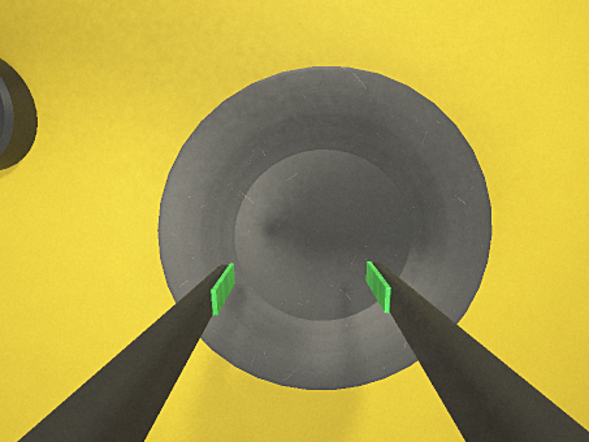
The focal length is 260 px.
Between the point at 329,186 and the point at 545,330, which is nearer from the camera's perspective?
the point at 329,186

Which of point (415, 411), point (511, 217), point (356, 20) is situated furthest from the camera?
point (415, 411)

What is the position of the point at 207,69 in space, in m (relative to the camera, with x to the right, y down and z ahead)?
(-0.065, -0.113, 0.192)

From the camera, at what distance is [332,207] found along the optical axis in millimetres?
207

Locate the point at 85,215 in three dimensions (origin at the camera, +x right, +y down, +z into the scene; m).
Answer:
(-0.171, -0.005, 0.215)

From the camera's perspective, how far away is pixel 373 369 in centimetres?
21.8

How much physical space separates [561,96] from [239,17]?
0.814 ft

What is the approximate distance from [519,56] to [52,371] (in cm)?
47.0

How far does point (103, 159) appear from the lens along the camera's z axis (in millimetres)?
206

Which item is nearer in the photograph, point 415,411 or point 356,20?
point 356,20

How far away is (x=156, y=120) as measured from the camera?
0.200 m

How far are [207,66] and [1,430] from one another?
38.7 centimetres

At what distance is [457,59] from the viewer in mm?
188

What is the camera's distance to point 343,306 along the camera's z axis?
0.223m

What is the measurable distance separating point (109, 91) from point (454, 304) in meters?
0.314

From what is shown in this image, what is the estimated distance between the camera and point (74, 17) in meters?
0.187

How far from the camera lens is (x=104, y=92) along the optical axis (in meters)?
0.196
